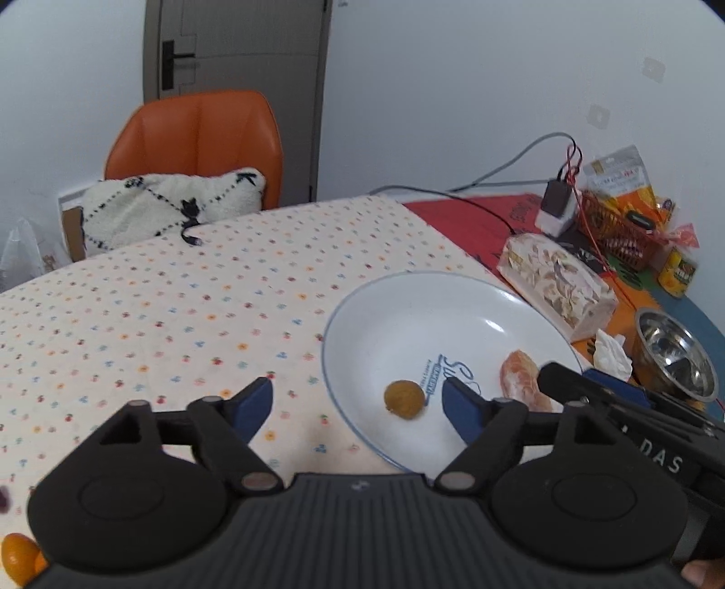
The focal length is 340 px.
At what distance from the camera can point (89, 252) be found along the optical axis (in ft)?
1.982

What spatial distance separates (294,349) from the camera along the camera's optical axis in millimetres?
273

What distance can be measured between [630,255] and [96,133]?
6.150 ft

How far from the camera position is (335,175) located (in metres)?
1.627

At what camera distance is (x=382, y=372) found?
0.255m

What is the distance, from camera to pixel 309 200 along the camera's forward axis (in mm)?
1859

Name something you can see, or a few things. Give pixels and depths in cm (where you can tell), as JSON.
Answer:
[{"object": "small orange fruit", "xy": [18, 557]}, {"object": "table", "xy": [181, 308], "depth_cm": 29.4}]

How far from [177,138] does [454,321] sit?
2.651 feet

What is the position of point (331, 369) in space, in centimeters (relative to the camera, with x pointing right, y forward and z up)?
(-1.8, 21.6, -4.3)

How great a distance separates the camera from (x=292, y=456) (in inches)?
7.89

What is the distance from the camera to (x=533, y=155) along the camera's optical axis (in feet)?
2.445

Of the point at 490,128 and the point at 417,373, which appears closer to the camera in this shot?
the point at 417,373

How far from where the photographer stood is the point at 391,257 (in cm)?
40.3

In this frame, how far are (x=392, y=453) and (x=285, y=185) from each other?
1.755 meters

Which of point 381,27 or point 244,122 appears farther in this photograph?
point 381,27

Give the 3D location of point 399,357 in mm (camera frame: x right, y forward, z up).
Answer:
(32, 269, -43)

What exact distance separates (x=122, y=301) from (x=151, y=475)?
0.317m

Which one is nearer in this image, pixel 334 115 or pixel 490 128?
pixel 490 128
